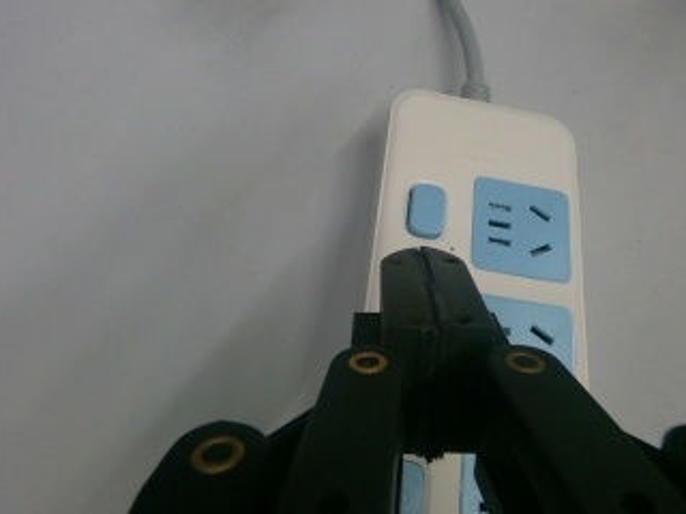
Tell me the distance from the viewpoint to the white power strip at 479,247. ~14.6 cm
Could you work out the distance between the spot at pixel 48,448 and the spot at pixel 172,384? ~3.8 cm
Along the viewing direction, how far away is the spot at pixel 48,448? ~14.2 cm
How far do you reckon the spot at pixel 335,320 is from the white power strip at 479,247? ~5.5 cm
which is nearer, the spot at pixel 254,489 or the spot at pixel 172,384 the spot at pixel 254,489
